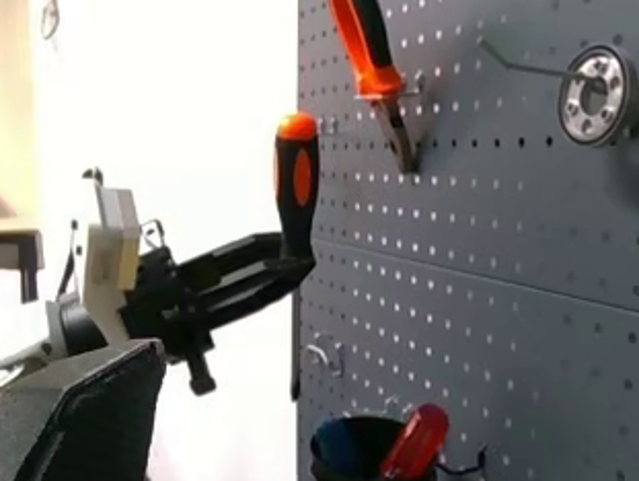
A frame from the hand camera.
### The spot at pixel [611, 220] from the spot at pixel [541, 457], distance in mm? A rough figure will do.
151mm

### The spot at pixel [494, 342] from the spot at pixel [169, 309], distance in mm? A rough figure will do.
208mm

### The spot at pixel [633, 56] from the spot at pixel [395, 66], distance in mm? A rough figure will do.
243mm

